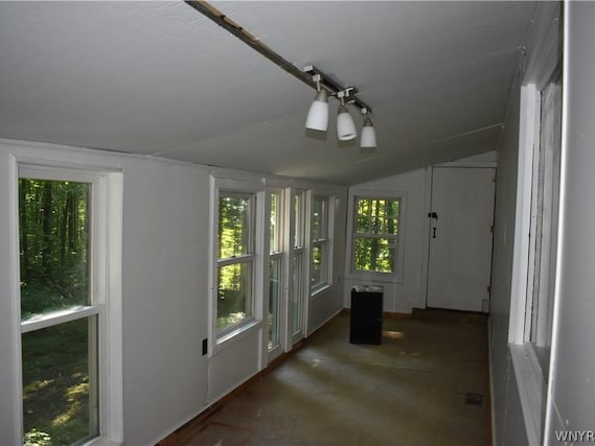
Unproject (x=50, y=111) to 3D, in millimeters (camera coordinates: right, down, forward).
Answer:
(-933, -423, 1776)

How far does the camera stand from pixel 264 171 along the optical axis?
171 inches

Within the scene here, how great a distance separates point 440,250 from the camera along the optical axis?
7.52 m

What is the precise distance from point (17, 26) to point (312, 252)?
4.98 metres

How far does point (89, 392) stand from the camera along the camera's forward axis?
2.73 metres

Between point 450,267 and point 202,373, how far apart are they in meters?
4.95

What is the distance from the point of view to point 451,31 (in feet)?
5.94

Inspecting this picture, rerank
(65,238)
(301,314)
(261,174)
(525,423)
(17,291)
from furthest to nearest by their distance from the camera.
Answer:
(301,314) > (261,174) > (65,238) > (17,291) > (525,423)

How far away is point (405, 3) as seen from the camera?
1.44 metres

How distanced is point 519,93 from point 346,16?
1.24 metres

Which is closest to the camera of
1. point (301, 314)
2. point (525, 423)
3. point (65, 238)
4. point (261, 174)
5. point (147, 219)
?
point (525, 423)

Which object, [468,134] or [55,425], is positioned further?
[468,134]

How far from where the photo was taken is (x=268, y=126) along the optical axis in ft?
9.35

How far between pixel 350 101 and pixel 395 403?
2.94 m

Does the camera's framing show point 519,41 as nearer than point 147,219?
Yes

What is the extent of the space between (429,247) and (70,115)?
6460 mm

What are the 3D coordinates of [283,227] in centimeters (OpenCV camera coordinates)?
(-15, 5, 515)

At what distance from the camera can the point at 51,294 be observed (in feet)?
7.90

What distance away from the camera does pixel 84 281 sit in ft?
8.67

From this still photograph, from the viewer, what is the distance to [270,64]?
1790 millimetres

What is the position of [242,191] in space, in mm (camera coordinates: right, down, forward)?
(-488, -276, 4179)

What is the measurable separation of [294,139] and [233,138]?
0.60 metres

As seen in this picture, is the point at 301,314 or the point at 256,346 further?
the point at 301,314
